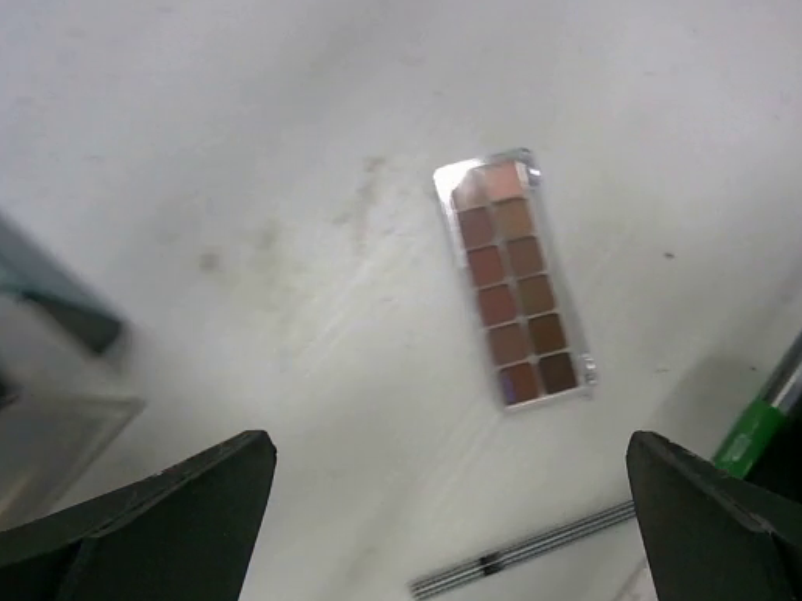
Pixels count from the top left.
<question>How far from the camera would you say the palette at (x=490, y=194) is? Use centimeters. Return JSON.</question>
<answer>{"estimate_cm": 31.9}</answer>
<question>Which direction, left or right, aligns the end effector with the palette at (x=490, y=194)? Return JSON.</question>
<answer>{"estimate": "right"}</answer>
